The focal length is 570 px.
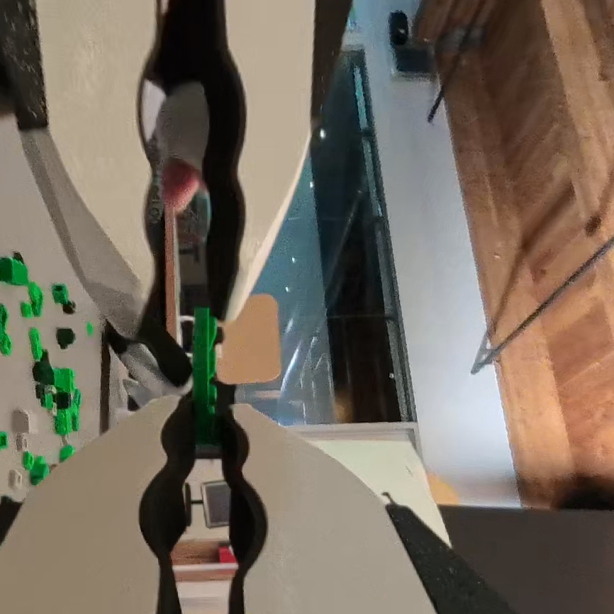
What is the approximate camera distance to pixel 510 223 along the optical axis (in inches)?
207.18

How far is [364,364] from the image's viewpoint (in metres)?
4.67

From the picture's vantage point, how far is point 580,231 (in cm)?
454.3

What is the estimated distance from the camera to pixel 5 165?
29.4 cm

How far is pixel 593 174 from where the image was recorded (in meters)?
3.89

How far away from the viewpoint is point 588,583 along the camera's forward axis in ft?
2.07

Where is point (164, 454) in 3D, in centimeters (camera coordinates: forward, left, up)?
(10.0, 2.7, -2.7)

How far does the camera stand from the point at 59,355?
0.37 meters

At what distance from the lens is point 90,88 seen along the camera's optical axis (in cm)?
13.0

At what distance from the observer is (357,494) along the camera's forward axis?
96 mm

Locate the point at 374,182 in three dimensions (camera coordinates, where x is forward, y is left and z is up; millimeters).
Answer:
(5556, -504, 968)

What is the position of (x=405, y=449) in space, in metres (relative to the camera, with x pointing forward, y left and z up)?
(0.633, -0.105, -0.161)
